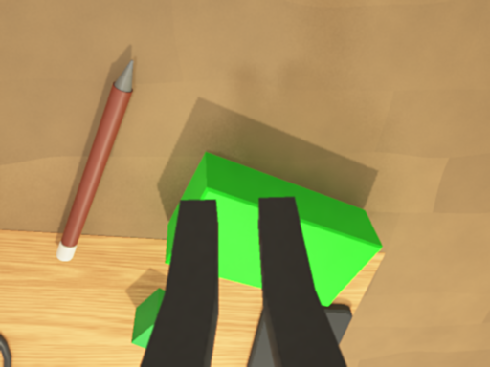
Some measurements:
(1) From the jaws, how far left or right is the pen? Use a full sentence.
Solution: The arm's lateral step to align the jaws with the pen is 2.7in to the left.
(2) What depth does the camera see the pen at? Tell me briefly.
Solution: The z-distance from the camera to the pen is 8.3in.
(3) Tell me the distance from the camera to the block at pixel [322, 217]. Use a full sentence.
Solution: The camera sees the block at pixel [322, 217] at a depth of 8.9in.
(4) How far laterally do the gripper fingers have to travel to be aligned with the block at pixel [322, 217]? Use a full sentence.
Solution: Seen from the wrist camera, the block at pixel [322, 217] is offset from the fingertips by 1.8in to the right.
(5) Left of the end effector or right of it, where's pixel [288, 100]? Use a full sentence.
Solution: To line up with pixel [288, 100], the gripper must shift right.
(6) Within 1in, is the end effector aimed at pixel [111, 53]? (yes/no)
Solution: No.
